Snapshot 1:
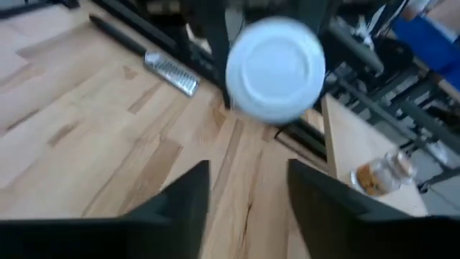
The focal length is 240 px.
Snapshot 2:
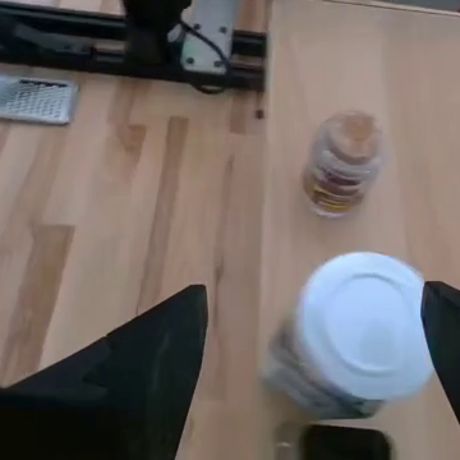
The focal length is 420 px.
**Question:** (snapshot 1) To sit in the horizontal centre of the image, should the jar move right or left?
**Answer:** left

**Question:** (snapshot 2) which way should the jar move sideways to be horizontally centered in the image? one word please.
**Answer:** left

